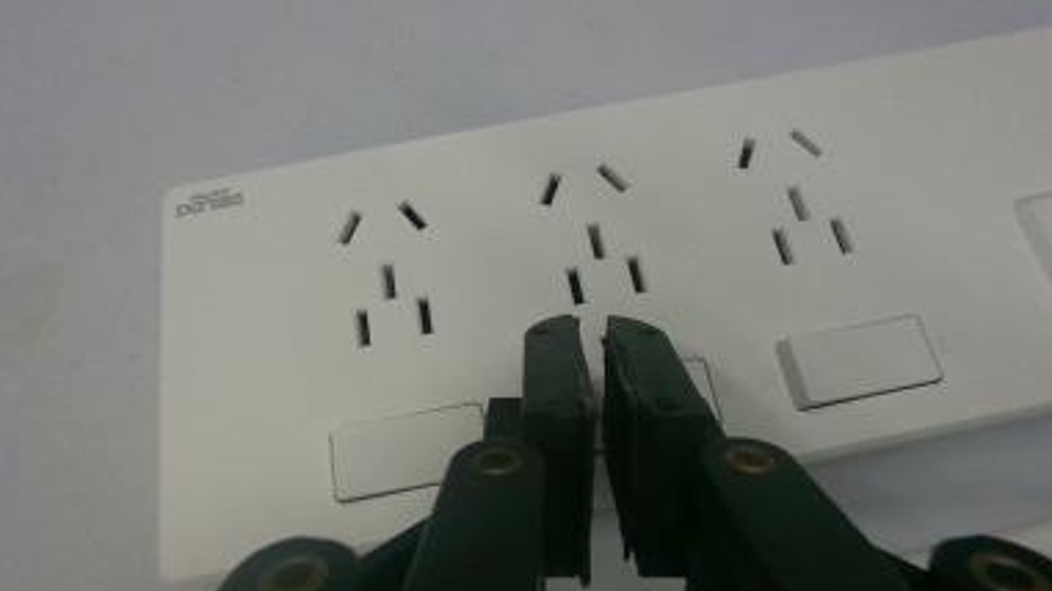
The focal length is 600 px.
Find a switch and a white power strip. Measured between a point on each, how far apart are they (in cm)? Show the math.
Switch: pixel (865, 360), depth ≈ 11.5 cm
White power strip: pixel (849, 219), depth ≈ 12.5 cm
Offset in the image plane ≈ 2.9 cm
Depth offset = 12.5 - 11.5 = 1.0 cm
Straight-line distance = √(offset in the image plane² + depth offset²) = √(2.9² + 1.0²) = 3.1 cm
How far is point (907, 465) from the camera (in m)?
0.13
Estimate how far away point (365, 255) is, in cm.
12.7
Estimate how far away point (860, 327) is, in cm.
11.7
